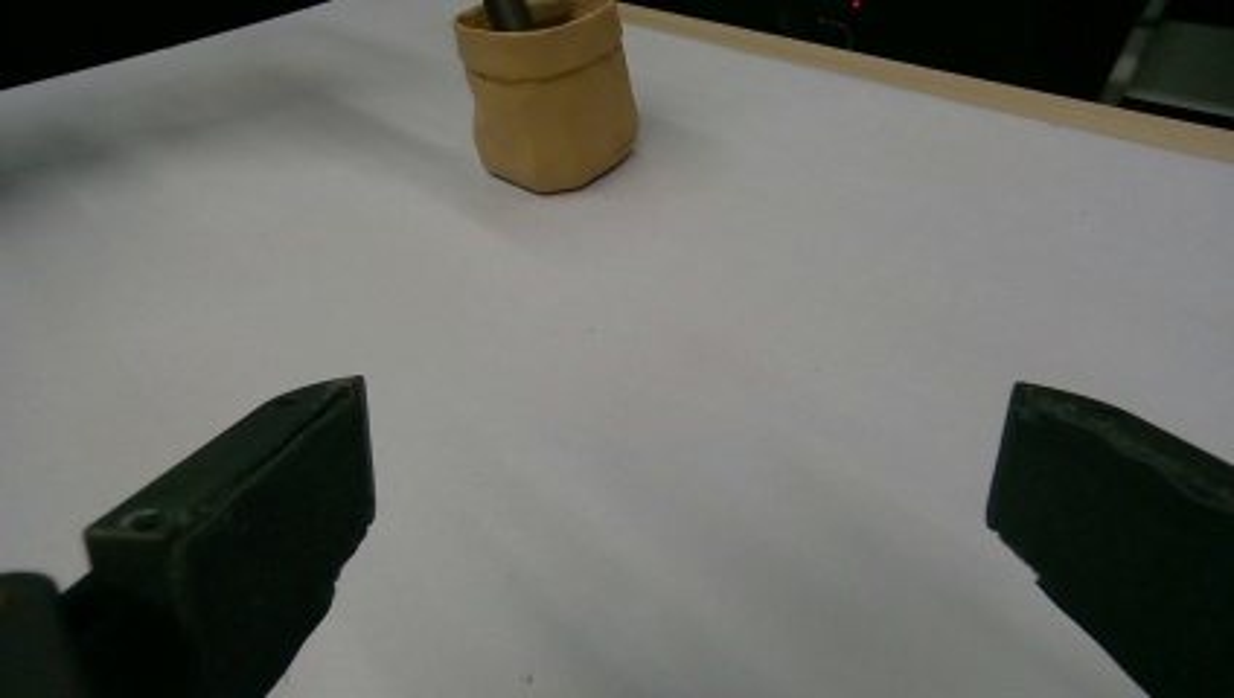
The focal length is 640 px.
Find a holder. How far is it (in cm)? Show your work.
Location: (548, 100)
Endpoints: (476, 105), (627, 78)
Span in the image = sqrt((627 - 476)^2 + (105 - 78)^2) = 153 px
Real span ≈ 7.4 cm
Distance = focal length * real span / span in the image = 640 * 7.4 / 153 = 31.0 cm
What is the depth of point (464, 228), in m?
0.301
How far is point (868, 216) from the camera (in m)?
0.285
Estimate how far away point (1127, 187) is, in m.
0.290
